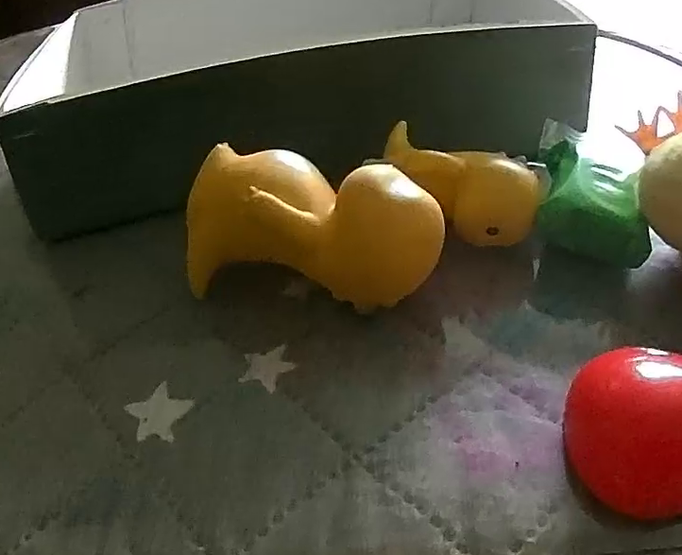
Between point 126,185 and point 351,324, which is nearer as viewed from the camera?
point 351,324

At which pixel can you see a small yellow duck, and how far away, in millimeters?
(478, 192), 264 millimeters

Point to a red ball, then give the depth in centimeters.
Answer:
(657,433), 16.9 centimeters

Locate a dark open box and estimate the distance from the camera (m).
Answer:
[294,78], 0.300 m

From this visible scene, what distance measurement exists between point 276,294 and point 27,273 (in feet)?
0.440

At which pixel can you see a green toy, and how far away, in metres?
(596, 216), 0.252 metres

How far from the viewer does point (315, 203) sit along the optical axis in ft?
0.800

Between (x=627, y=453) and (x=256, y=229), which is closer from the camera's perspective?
(x=627, y=453)

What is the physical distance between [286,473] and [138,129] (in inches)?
6.90

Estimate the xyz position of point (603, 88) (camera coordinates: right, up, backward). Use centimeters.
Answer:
(16.5, 13.1, -43.2)

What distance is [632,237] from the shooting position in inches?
9.85

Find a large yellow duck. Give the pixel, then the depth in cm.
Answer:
(313, 230), 24.0 cm

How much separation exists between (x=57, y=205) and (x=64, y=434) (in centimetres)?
13.0

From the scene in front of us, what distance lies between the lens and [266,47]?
47.6 centimetres

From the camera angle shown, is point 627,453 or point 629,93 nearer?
point 627,453

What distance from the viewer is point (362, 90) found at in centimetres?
30.9

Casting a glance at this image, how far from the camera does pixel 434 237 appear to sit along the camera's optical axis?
24.1 centimetres

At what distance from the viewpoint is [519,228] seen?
0.866ft

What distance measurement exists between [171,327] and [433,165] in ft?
0.382

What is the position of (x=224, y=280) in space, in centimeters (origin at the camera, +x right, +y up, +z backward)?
(-4.7, 0.0, -28.5)

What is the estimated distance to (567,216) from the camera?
25.7 cm

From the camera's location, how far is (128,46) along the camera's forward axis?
45.6 centimetres
